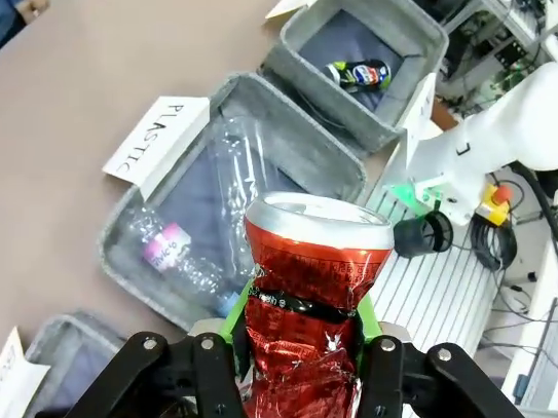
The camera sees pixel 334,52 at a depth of 60.2 cm.
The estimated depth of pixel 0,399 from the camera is 28.1 cm.
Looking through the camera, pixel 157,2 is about 52.5 cm away.
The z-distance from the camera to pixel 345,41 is 61.9 cm.
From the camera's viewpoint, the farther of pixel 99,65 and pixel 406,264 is pixel 406,264.
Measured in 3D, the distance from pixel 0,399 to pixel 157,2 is 60.4 cm.
